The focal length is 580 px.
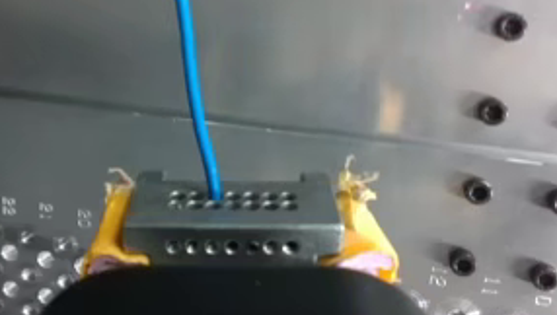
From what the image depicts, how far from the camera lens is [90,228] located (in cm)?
26.9

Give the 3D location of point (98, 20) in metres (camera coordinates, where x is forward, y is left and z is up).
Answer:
(0.244, 0.076, 0.058)

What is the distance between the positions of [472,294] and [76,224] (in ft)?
0.58

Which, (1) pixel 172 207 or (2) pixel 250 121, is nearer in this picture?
(1) pixel 172 207

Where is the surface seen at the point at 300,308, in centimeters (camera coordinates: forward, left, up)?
(8.0, -0.3, -2.1)

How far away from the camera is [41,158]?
0.27 m

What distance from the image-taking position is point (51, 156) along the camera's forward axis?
0.26 metres

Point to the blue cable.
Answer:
(195,78)

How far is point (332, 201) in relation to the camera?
12.5 centimetres

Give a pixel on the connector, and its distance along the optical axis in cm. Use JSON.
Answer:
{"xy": [232, 214], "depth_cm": 11.9}

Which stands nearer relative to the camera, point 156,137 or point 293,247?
point 293,247

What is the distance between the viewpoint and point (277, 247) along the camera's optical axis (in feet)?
0.39

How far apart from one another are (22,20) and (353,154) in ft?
0.51

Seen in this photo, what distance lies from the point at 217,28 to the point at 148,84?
3.9cm

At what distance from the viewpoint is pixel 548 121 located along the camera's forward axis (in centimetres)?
22.3

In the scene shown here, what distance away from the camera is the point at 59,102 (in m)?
0.26

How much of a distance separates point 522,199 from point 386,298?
0.17m

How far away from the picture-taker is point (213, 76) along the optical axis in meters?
0.24

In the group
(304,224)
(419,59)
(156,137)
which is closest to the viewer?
(304,224)
